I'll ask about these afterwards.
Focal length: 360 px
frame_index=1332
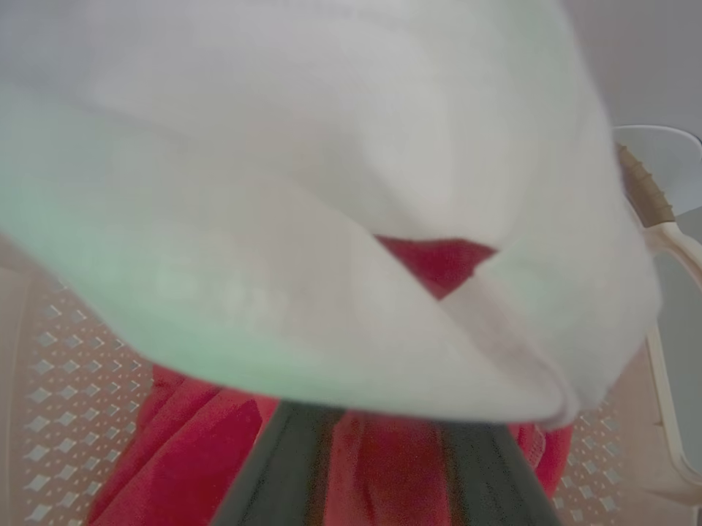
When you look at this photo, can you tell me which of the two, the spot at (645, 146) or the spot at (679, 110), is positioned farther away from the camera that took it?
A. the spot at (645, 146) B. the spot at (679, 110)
A. the spot at (645, 146)
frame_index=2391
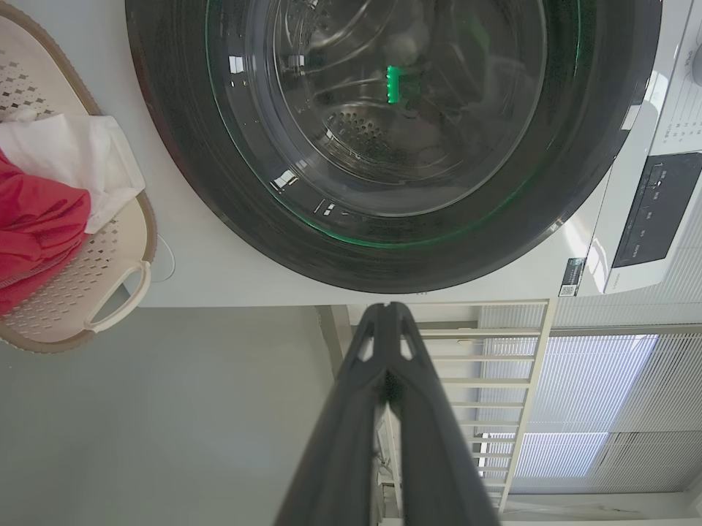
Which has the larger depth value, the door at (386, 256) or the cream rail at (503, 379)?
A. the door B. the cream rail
B. the cream rail
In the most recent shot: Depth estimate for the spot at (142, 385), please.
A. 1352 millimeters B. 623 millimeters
B. 623 millimeters
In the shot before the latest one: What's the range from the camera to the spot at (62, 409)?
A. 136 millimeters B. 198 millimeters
B. 198 millimeters
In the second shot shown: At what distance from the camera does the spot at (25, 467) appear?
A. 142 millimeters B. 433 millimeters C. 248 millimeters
B. 433 millimeters
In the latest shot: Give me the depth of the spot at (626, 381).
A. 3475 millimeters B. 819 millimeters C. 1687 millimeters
C. 1687 millimeters
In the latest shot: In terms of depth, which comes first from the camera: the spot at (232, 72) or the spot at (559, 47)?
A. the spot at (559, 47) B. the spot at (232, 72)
A. the spot at (559, 47)
